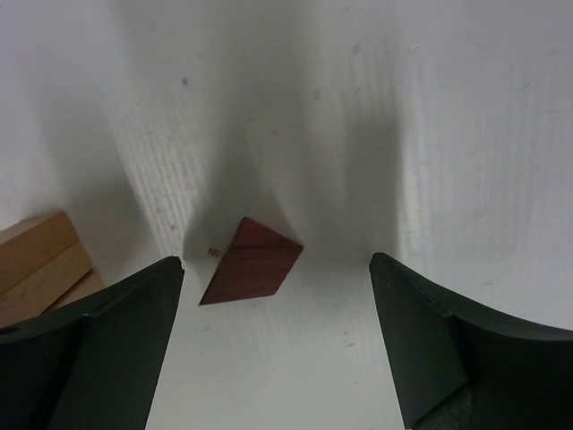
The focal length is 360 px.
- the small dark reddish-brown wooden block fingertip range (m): 0.011
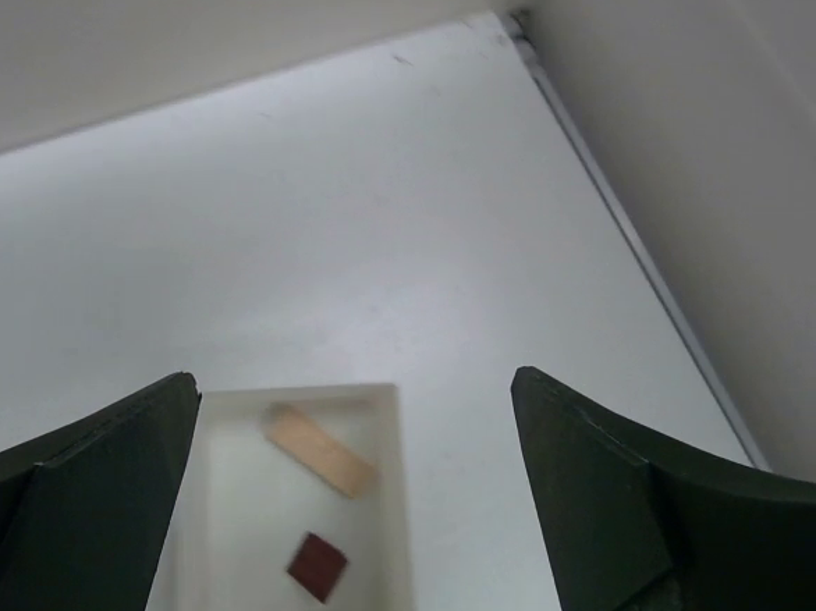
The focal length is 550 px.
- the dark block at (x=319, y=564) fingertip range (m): 0.274
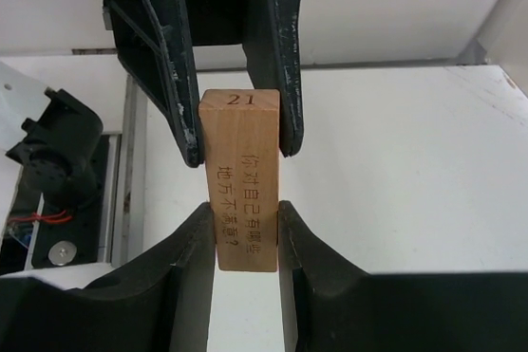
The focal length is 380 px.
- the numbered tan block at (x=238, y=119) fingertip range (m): 0.045
